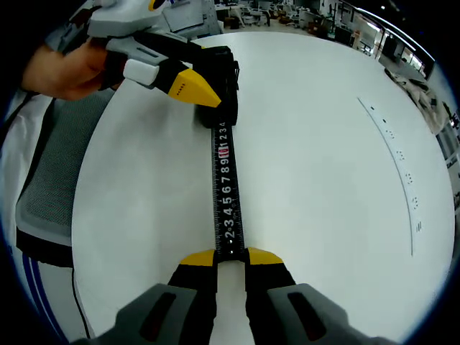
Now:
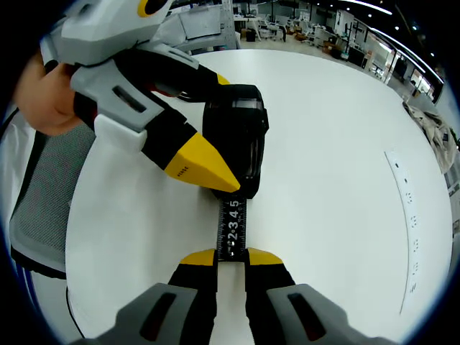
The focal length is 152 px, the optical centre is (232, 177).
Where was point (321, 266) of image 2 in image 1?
[306, 175]
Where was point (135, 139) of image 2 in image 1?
[152, 69]
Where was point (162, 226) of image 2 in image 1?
[163, 158]
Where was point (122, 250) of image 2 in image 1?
[126, 190]
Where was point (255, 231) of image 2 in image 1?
[240, 147]
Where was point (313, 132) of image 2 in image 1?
[285, 82]
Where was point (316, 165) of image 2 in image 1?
[288, 102]
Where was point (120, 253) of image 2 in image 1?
[124, 194]
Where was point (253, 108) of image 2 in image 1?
[224, 54]
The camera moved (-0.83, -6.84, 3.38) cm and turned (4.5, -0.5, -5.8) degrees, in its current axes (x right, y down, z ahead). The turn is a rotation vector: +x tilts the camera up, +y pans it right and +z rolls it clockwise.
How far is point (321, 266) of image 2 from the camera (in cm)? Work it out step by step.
In image 1: (306, 175)
Lens distortion: too large to triangulate
Estimated depth ≈ 10.9 cm
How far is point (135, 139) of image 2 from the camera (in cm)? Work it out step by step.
In image 1: (152, 69)
Lens distortion: too large to triangulate
Estimated depth ≈ 6.2 cm
